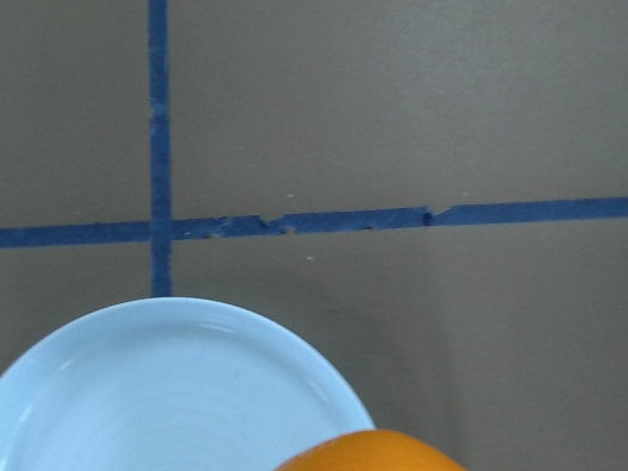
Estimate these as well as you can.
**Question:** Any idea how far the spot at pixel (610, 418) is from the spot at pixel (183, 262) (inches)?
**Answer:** 8.2

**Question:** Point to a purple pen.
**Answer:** No purple pen visible

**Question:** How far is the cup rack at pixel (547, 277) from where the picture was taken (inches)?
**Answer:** No cup rack in view

